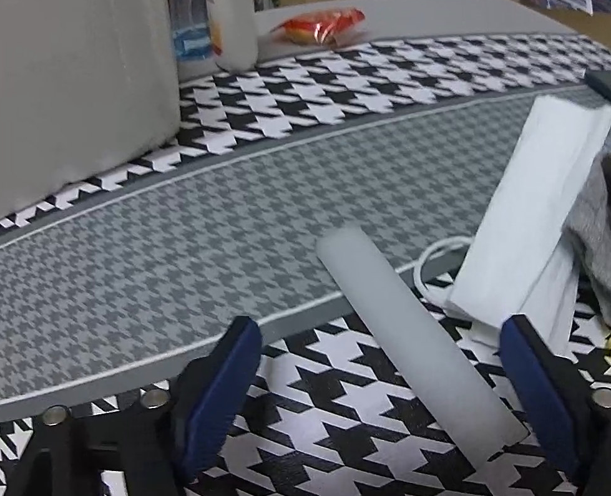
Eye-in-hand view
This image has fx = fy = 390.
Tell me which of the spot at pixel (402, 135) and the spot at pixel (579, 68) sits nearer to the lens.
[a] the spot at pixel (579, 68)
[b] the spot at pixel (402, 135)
b
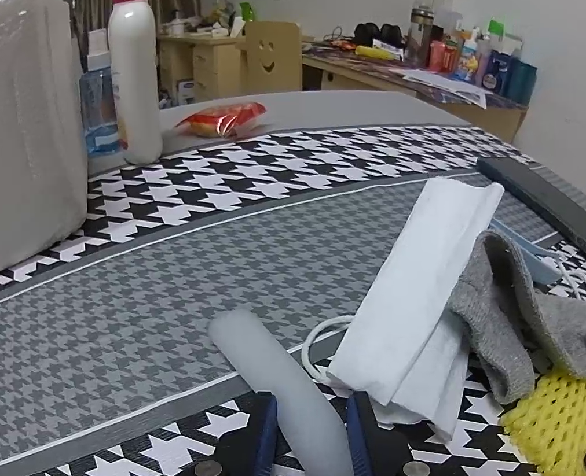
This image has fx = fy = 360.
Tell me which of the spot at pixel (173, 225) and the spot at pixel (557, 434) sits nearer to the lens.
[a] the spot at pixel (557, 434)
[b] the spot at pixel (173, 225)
a
